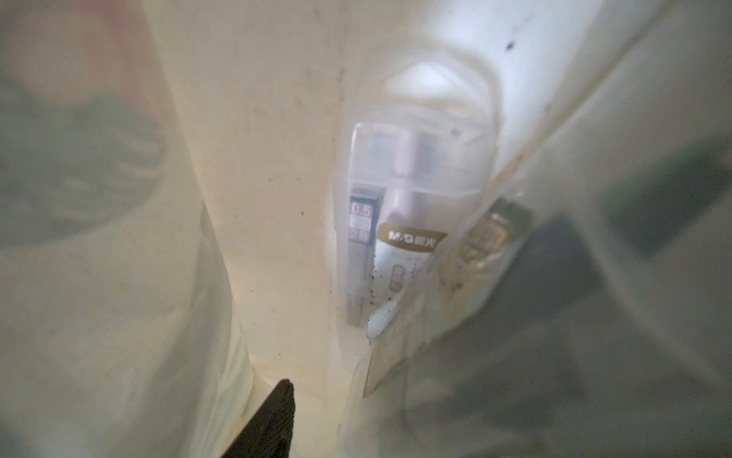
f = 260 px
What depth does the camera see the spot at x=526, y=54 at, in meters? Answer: I'd estimate 0.058 meters.
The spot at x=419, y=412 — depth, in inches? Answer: Looks like 4.3 inches.
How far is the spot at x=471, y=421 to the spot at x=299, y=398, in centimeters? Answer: That's roughly 15.1 centimeters.
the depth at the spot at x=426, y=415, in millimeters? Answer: The depth is 108 millimeters.
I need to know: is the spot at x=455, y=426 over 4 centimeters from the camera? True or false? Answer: True.
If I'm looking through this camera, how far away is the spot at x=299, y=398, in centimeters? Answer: The depth is 19.4 centimeters.
